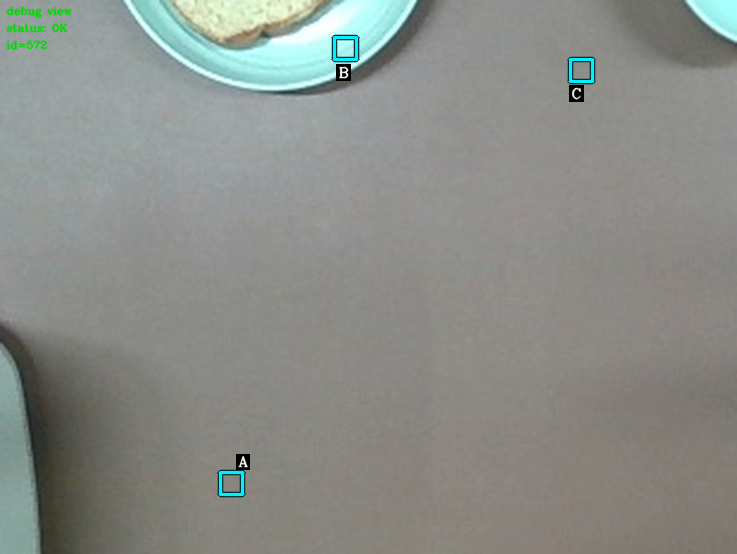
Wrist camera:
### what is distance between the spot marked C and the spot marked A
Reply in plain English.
The distance is about 36.1 cm.

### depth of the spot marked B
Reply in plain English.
58.4 cm.

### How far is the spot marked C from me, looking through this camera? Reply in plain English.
It's about 57.4 cm away.

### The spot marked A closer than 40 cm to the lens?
no

